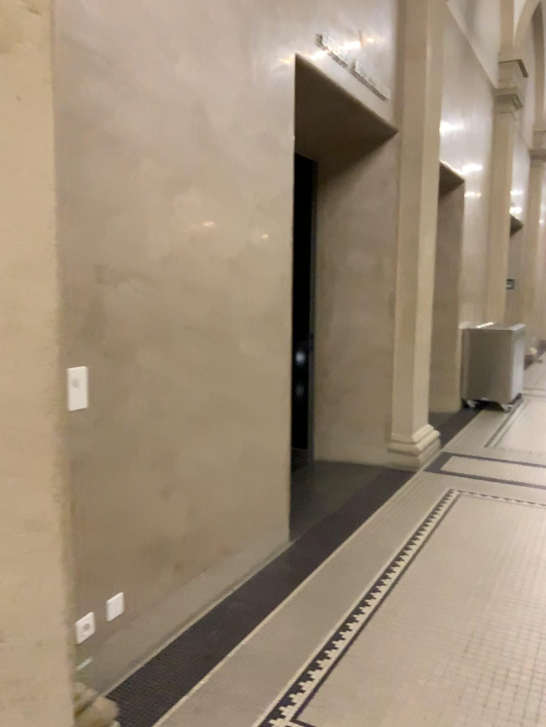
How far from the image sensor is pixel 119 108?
215 centimetres

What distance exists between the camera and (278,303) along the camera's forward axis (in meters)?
3.33

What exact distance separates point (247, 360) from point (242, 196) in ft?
2.64

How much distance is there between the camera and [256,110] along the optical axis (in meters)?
3.00

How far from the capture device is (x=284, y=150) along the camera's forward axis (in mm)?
3262

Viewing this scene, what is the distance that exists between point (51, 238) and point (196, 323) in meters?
1.20

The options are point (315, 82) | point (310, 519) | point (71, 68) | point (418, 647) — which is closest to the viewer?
point (71, 68)

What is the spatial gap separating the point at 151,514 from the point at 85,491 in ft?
1.35

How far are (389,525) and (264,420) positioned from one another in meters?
1.19

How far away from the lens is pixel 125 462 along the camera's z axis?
2318 millimetres

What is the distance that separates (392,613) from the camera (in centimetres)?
281

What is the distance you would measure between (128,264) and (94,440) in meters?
0.65

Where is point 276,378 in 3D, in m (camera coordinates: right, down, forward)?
(0.01, 0.09, 3.36)

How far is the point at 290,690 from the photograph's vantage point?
7.42ft

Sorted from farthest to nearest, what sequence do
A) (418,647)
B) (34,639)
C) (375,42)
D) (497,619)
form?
(375,42)
(497,619)
(418,647)
(34,639)

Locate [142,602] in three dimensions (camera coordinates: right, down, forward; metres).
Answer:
(-0.53, 0.98, 2.47)

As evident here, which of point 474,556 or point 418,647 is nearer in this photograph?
point 418,647

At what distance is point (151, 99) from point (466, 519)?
3.11 m

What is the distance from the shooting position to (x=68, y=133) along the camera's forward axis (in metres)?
1.96

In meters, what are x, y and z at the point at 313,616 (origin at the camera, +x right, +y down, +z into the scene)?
(0.18, 1.16, 2.77)

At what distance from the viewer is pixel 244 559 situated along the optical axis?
3.20m

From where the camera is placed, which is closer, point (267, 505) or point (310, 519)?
point (267, 505)

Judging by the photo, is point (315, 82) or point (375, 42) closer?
point (315, 82)
